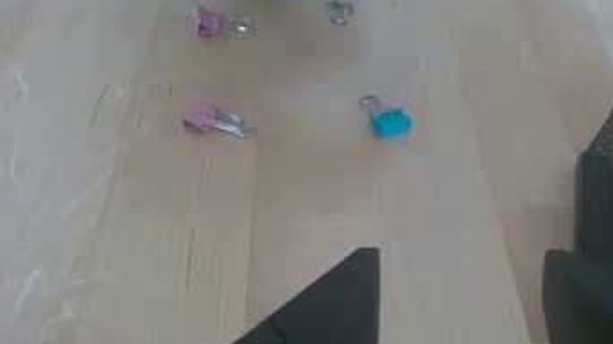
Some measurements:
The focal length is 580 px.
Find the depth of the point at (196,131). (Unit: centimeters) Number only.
23
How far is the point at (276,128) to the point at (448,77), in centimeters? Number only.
9
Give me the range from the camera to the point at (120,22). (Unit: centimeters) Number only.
27
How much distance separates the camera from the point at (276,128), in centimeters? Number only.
24
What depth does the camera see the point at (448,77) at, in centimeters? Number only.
27
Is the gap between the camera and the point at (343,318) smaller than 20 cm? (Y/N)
Y
